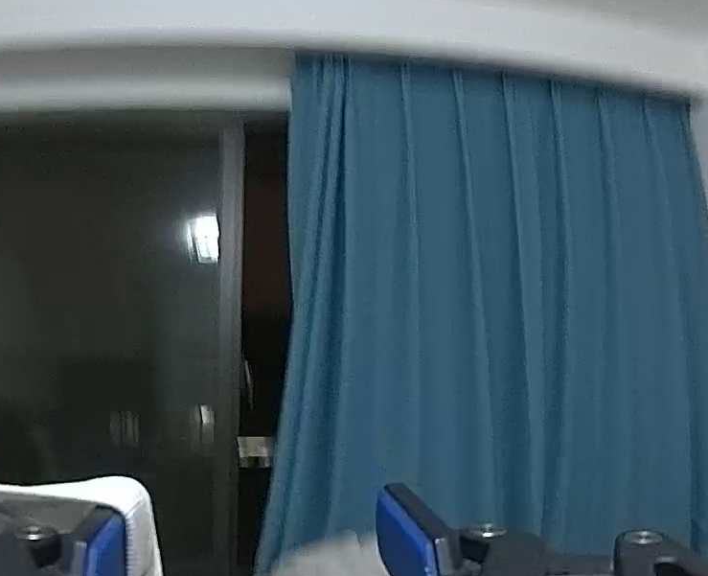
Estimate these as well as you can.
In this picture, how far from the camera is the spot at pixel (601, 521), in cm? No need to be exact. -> 190 centimeters
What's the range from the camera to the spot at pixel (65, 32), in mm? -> 1784 millimeters
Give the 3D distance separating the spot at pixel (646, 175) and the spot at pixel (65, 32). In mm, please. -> 1792 millimeters
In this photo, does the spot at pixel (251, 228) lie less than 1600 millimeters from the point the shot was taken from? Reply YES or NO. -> NO
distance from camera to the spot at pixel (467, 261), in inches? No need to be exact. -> 78 inches
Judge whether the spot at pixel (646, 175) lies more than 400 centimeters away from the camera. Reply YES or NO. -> NO
